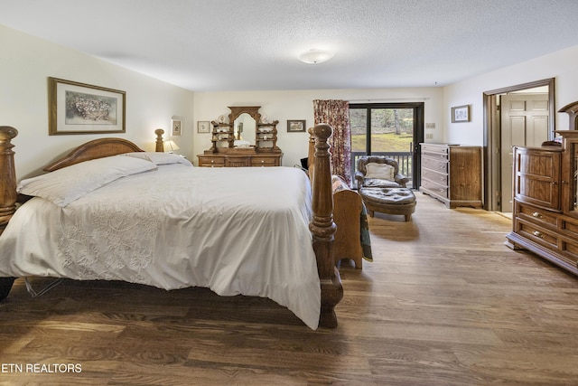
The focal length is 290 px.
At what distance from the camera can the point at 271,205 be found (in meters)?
1.75

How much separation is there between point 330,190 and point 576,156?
233 centimetres

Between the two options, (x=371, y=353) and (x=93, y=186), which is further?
(x=93, y=186)

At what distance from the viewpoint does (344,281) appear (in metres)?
2.41

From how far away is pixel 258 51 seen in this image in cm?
327

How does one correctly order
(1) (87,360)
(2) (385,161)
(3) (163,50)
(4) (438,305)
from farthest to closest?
(2) (385,161), (3) (163,50), (4) (438,305), (1) (87,360)

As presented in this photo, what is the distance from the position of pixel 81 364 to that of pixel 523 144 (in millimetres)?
5746

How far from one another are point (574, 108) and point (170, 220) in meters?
3.99

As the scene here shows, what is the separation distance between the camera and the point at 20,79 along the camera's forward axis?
2568 mm

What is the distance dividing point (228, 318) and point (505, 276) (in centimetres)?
231

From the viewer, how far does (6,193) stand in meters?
2.02

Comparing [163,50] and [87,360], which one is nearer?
[87,360]

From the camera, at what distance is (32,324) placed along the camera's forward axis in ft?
6.02

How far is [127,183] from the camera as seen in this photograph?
242cm

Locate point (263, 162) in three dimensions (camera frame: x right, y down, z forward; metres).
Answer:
(-0.51, -0.60, 5.65)

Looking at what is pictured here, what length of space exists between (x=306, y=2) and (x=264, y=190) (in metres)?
1.42

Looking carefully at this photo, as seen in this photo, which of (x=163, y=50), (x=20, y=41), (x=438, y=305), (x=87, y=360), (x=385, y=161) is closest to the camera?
(x=87, y=360)

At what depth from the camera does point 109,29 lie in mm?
2562

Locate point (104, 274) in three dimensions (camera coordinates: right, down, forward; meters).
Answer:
(-1.23, 0.54, 1.91)

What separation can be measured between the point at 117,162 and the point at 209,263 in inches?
67.8

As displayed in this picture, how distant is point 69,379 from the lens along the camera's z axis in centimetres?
141

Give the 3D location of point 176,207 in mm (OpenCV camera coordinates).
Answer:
(-721, 93, 1840)

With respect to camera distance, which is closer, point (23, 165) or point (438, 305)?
point (438, 305)
